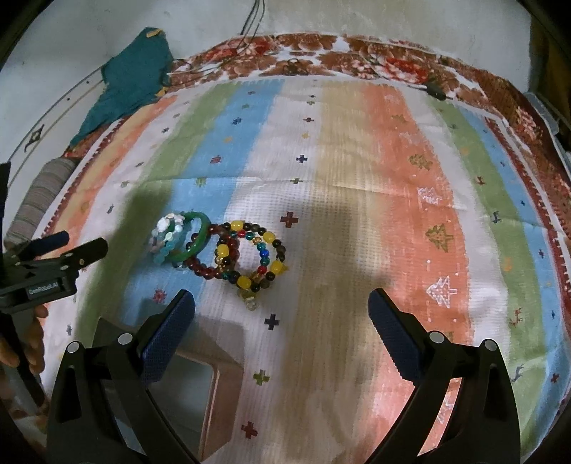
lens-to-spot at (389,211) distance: 25 cm
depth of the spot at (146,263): 25 cm
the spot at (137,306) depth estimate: 22 cm
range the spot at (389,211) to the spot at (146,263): 32 cm
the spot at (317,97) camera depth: 41 cm
